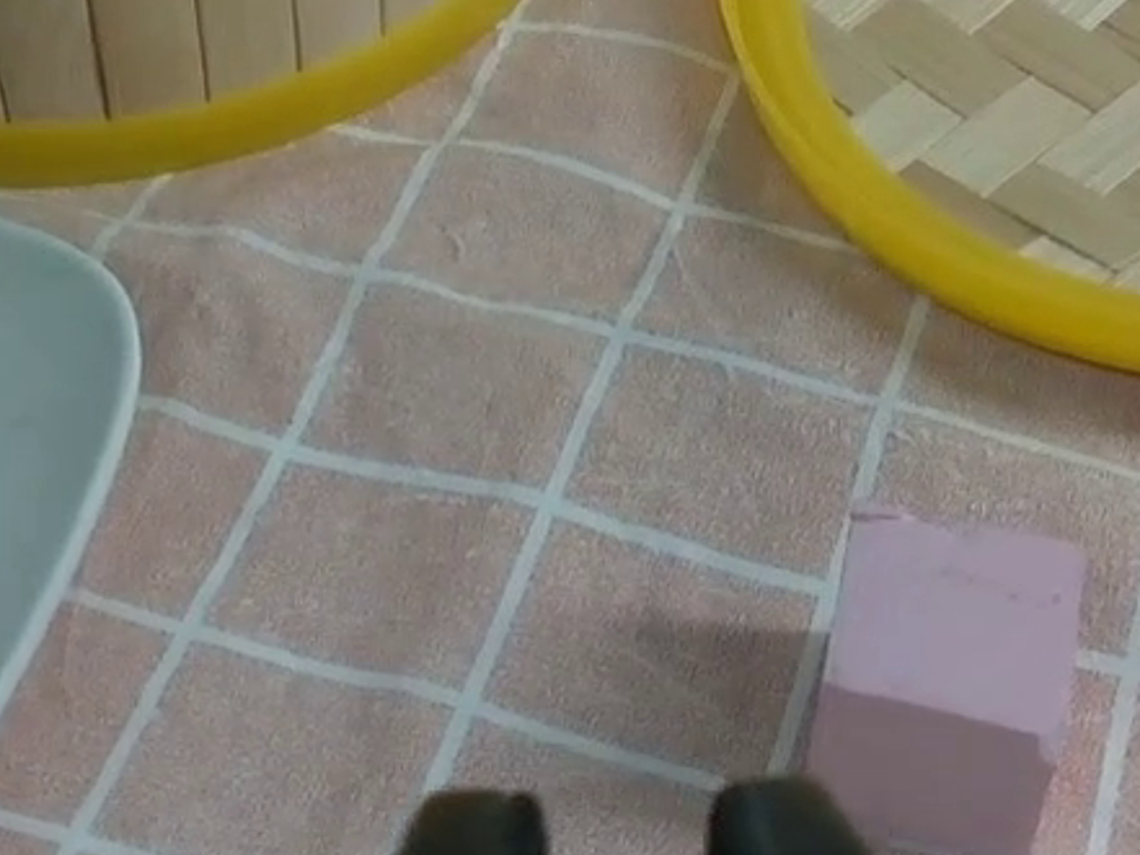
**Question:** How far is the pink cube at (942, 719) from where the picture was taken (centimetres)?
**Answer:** 32.3 centimetres.

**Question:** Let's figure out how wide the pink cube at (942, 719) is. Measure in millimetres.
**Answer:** 34 millimetres.

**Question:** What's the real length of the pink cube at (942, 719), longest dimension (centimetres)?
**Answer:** 4.8 centimetres.

